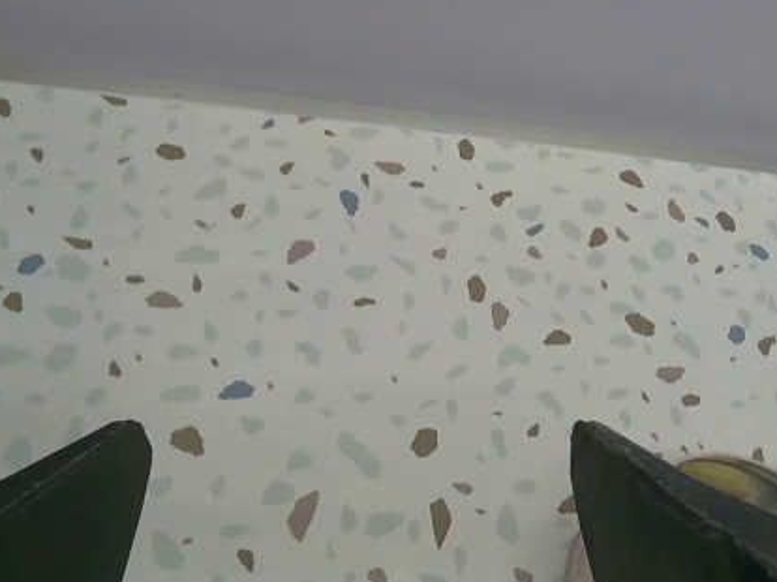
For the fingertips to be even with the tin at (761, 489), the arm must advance 0.108 m.
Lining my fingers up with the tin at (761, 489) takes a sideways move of 0.204 m right.
